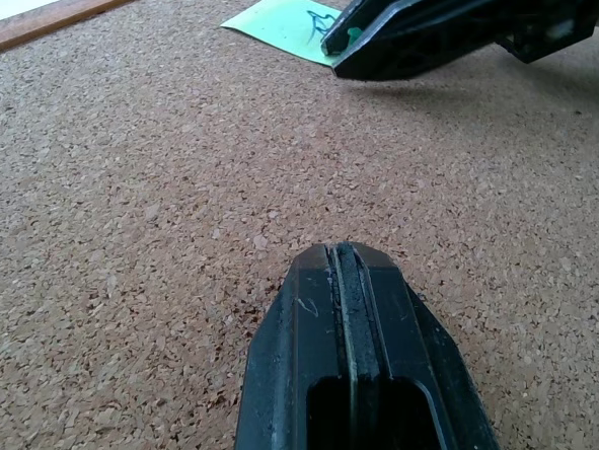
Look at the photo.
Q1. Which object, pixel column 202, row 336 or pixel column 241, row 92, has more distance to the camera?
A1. pixel column 241, row 92

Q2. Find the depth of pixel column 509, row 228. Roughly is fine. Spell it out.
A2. twelve centimetres

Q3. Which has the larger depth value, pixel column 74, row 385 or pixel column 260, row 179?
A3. pixel column 260, row 179

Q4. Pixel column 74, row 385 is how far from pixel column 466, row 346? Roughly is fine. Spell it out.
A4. nine centimetres

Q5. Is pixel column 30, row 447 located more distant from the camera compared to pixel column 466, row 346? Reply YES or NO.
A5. NO

